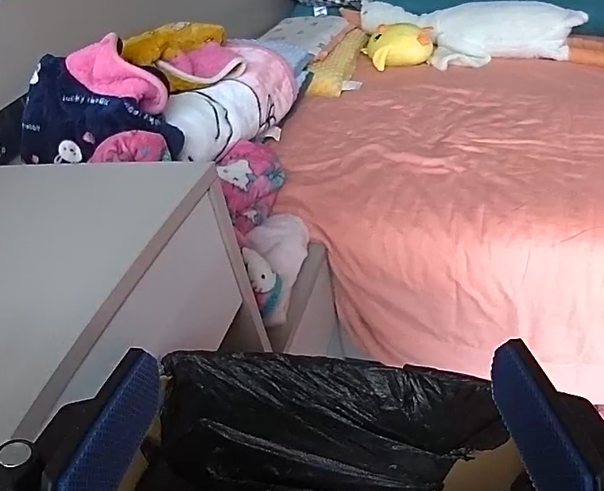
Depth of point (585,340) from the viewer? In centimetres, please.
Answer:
78.9 centimetres
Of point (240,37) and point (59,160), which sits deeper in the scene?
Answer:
point (240,37)
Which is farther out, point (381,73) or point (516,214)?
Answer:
point (381,73)
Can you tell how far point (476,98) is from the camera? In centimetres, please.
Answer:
116.8 centimetres
